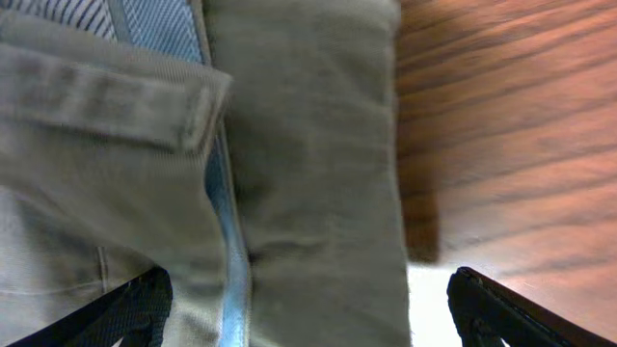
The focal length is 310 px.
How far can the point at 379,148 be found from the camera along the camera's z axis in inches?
3.98

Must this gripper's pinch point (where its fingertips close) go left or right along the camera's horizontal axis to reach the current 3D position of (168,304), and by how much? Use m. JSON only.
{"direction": "left", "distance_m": 0.043}

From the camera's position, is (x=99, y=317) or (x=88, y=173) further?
(x=88, y=173)

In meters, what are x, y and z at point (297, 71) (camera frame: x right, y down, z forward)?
(-0.004, -0.032, 0.098)

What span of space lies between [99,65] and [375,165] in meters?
0.090

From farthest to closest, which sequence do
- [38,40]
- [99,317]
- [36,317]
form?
[36,317] → [38,40] → [99,317]

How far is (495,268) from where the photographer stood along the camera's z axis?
0.349 ft

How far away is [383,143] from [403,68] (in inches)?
0.93

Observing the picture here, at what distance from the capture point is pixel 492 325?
0.073 metres

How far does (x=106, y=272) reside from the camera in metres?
0.110

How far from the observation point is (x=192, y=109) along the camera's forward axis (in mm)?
96

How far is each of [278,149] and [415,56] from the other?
5.1 centimetres

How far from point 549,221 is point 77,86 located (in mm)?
155

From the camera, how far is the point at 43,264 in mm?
109

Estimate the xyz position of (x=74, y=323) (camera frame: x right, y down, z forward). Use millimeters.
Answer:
(-48, 30, 63)

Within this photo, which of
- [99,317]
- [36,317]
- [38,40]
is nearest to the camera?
[99,317]

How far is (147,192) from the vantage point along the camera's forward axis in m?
0.099

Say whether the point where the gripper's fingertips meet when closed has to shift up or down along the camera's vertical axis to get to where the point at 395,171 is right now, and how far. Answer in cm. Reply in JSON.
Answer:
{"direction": "up", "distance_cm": 3.5}

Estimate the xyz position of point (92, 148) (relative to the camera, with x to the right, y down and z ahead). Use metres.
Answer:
(-0.068, -0.008, 0.096)

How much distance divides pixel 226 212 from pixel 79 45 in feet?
0.219

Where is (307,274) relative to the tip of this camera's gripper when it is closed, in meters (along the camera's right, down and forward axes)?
(0.000, 0.001, 0.012)

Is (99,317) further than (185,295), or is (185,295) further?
(185,295)

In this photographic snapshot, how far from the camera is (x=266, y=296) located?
108mm

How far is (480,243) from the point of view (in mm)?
105

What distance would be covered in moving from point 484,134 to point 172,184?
0.100 m

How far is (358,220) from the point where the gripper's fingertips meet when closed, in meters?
0.026
